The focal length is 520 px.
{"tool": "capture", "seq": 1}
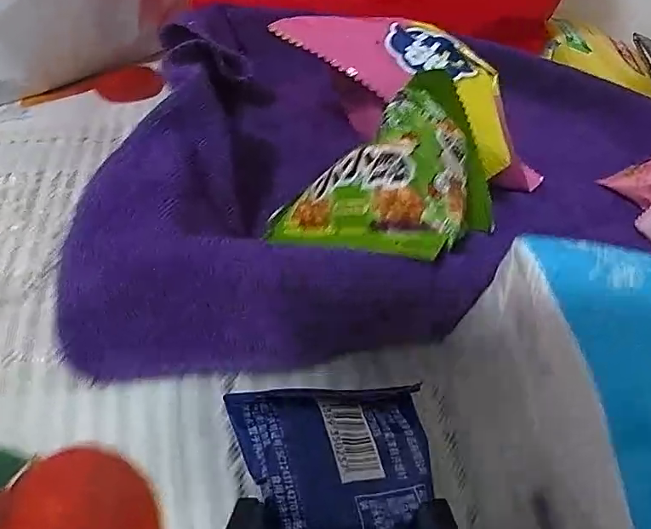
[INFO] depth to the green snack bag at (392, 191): 15 cm
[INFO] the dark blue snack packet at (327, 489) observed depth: 11 cm
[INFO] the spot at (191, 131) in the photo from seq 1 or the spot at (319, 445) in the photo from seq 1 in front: the spot at (319, 445) in the photo from seq 1
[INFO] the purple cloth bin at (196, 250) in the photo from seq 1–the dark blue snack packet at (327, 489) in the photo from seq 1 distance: 7 cm
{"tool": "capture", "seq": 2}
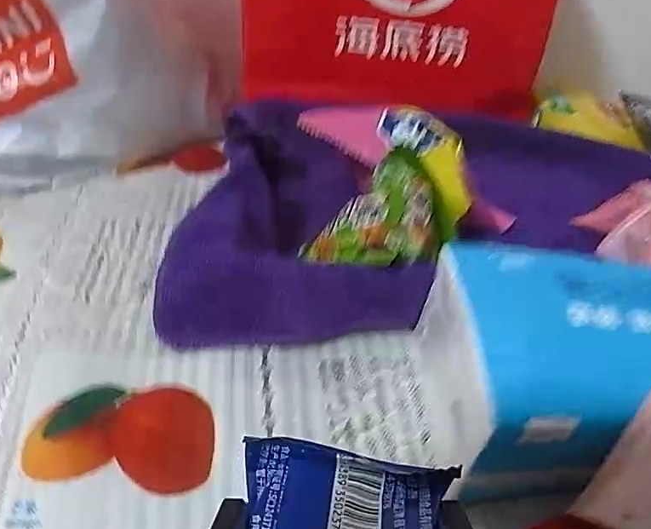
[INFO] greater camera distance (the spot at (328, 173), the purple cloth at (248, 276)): the spot at (328, 173)
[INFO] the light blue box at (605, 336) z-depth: 16 cm
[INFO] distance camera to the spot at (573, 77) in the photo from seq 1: 31 cm
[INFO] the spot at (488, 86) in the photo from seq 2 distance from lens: 38 cm
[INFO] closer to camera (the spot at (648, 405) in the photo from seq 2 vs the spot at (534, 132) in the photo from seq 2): the spot at (648, 405) in the photo from seq 2
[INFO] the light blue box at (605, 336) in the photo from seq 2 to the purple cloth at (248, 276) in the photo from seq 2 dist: 14 cm
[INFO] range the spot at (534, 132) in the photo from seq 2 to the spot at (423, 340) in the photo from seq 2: 25 cm
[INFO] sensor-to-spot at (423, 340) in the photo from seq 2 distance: 23 cm
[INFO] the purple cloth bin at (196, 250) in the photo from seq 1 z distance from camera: 13 cm
